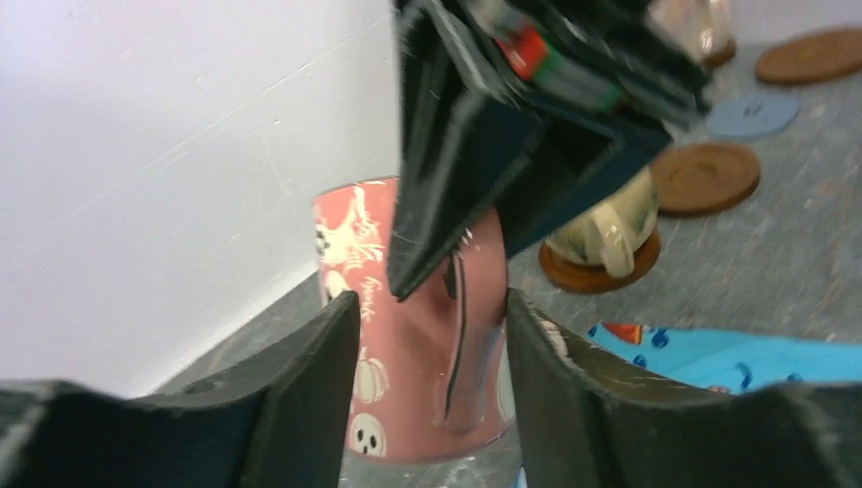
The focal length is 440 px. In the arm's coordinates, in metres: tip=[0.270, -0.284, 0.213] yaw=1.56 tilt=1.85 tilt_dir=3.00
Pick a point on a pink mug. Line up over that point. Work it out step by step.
Pink mug: pixel (432, 406)
Going straight down, the gripper lands at: (432, 300)
Offset right in the image ≈ -0.015 m
Offset up in the image ≈ -0.015 m
Image right, in the arm's axes = (cos(yaw), sin(yaw)) = (cos(1.56), sin(1.56)) = (0.011, 1.000)
Image up, in the arm's axes = (-sin(yaw), cos(yaw)) = (-1.000, 0.011)
Move = offset right × image right + offset up × image up = -0.015 × (0.011, 1.000) + (-0.015) × (-1.000, 0.011) = (0.015, -0.015) m
Goal = tip + move = (0.270, -0.284) + (0.015, -0.015) = (0.285, -0.299) m
Distance to move = √(0.015² + (-0.015)²) = 0.021 m
Lined up to begin with (within 0.02 m)? 0.021 ≥ 0.02, so no
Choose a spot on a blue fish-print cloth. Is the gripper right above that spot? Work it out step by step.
Blue fish-print cloth: pixel (728, 361)
Going straight down, the gripper lands at: (432, 300)
Offset right in the image ≈ 0.109 m
Offset up in the image ≈ 0.050 m (measured parallel to the ground, though from here the point appears below the landing spot)
Image right, in the arm's axes = (cos(yaw), sin(yaw)) = (cos(1.56), sin(1.56)) = (0.011, 1.000)
Image up, in the arm's axes = (-sin(yaw), cos(yaw)) = (-1.000, 0.011)
Move = offset right × image right + offset up × image up = 0.109 × (0.011, 1.000) + 0.050 × (-1.000, 0.011) = (-0.049, 0.110) m
Goal = tip + move = (0.270, -0.284) + (-0.049, 0.110) = (0.221, -0.174) m
Distance to move = √((-0.049)² + 0.110²) = 0.120 m
Lined up (within 0.02 m)? 0.120 ≥ 0.02, so no
